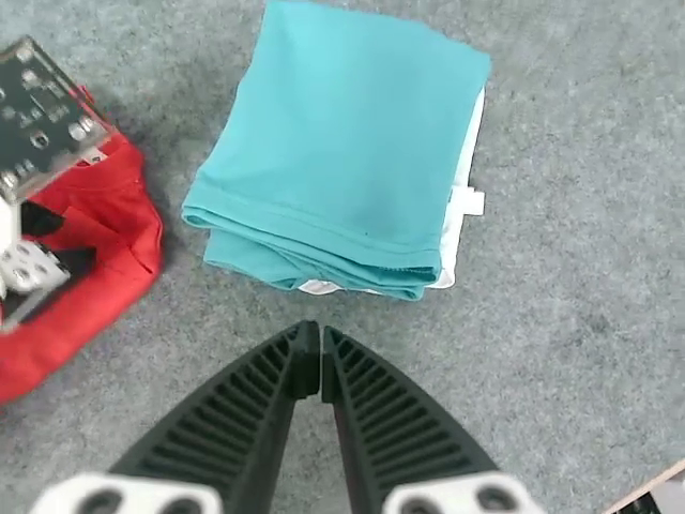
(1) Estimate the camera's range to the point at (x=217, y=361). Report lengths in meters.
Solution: 0.287
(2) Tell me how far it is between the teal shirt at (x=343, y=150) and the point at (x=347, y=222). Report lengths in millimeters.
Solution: 44
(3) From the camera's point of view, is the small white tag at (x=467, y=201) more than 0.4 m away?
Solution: nope
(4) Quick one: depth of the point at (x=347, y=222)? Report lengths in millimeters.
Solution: 269
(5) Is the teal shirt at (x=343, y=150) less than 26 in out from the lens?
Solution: yep
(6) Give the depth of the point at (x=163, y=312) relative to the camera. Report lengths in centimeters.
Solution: 28.7
